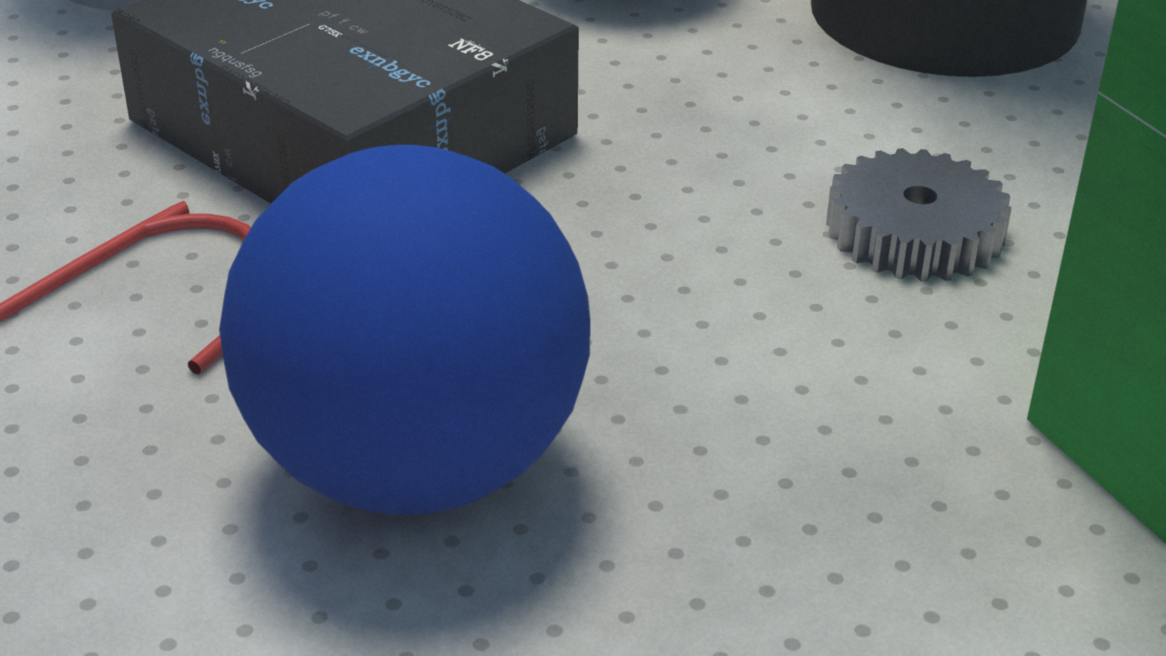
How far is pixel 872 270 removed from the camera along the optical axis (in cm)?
38.7

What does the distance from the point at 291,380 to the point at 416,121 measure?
0.12 metres

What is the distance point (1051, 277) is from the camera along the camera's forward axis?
38.6 cm

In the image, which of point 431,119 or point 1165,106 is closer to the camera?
point 1165,106

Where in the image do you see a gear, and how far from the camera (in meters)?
[918,214], 0.388 meters

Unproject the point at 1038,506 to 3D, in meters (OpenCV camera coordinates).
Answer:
(0.086, 0.034, 0.326)

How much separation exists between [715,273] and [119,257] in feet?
0.44

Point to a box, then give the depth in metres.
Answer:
(346, 81), 0.390 metres

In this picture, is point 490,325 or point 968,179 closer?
point 490,325

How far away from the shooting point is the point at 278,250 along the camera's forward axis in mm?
289

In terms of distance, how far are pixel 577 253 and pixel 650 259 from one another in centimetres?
1.7

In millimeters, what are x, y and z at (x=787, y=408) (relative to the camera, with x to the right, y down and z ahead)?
(41, 16, 348)

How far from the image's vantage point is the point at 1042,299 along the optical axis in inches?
14.94

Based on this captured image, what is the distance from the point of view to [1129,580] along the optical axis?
1.019 feet

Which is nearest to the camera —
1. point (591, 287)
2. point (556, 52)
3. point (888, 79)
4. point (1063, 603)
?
point (1063, 603)

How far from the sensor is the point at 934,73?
46.0 centimetres

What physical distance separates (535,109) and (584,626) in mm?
156

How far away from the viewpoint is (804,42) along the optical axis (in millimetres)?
474

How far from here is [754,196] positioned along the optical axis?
1.350 ft
